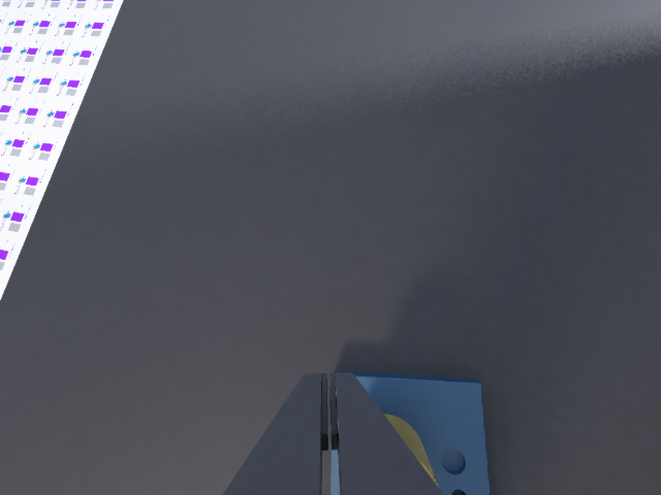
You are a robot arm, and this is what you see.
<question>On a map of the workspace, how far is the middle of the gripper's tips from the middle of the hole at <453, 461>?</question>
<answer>3.9 inches</answer>
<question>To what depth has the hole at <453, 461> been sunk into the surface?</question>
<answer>0.2 inches</answer>
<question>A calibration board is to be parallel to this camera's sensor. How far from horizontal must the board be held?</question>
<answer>14°</answer>
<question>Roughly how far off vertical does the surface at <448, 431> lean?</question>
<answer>90°</answer>
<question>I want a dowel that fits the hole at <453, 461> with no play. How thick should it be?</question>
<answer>0.6 inches</answer>
